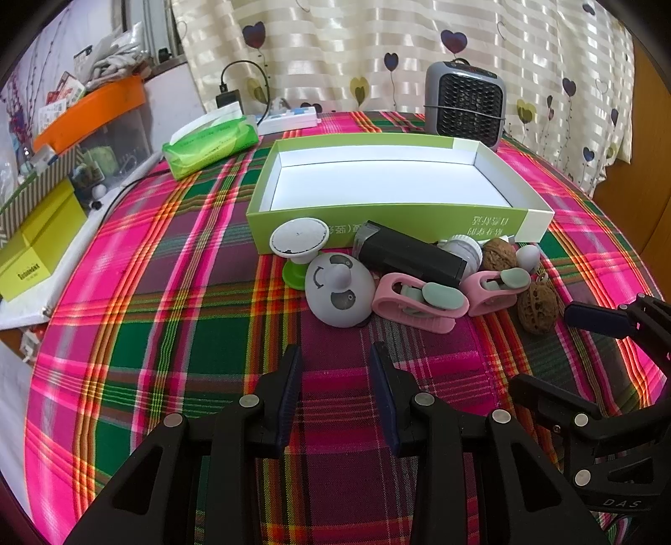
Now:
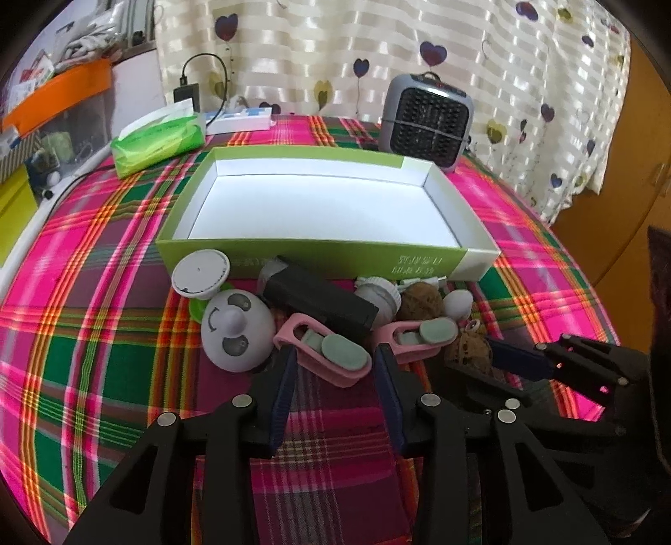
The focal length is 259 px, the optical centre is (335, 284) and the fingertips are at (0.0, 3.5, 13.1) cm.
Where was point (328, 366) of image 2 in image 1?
[431, 310]
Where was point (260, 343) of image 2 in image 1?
[364, 298]
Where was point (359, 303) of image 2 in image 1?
[449, 256]
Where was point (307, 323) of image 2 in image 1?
[402, 280]
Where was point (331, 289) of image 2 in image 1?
[424, 245]
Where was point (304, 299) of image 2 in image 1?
[402, 255]
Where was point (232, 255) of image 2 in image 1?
[326, 222]
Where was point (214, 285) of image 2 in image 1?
[317, 245]
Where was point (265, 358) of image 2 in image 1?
[367, 315]
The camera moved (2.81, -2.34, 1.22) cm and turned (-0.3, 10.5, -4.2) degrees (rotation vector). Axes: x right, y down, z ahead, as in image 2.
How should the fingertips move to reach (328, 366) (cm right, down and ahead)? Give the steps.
In image 1: (431, 310)
Lens distortion: small
With the camera's turn undone = (431, 310) rotated by (0.3, -10.5, 4.2) degrees = (378, 312)
Shift in y = 312 − 366 = -54 px
Pixels from centre = 312 − 284 = 28 px
Depth = (focal length × move down − pixels from centre × move ahead) ÷ shift = (259 × (-2.34) − 28 × 1.22) ÷ (-54) = (-606.06 − 34.16) ÷ (-54) = -640.22 ÷ (-54) = 11.9 cm
Right of the camera = (x − centre x) × depth ÷ focal length = (328 − 335) × 11.9 ÷ 259 = -0.3 cm
Down from the camera = (y − centre y) × depth ÷ focal length = (366 − 284) × 11.9 ÷ 259 = 3.8 cm
From the fingertips = (right, down, depth) − fingertips = (-0.3, 3.8, 11.9) − (0.0, 3.5, 13.1) = (-0.3, 0.3, -1.2) cm
Between the fingers? yes
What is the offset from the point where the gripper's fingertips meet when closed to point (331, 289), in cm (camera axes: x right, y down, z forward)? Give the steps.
In image 1: (424, 245)
Lens distortion: too large to triangulate
Depth by eye ≈ 13.5 cm
Right of the camera = (x − centre x) × depth ÷ focal length = (331 − 335) × 13.5 ÷ 259 = -0.2 cm
Down from the camera = (y − centre y) × depth ÷ focal length = (289 − 284) × 13.5 ÷ 259 = 0.3 cm
From the fingertips = (right, down, depth) − fingertips = (-0.2, 0.3, 13.5) − (0.0, 3.5, 13.1) = (-0.2, -3.2, 0.4) cm
Between the fingers? no
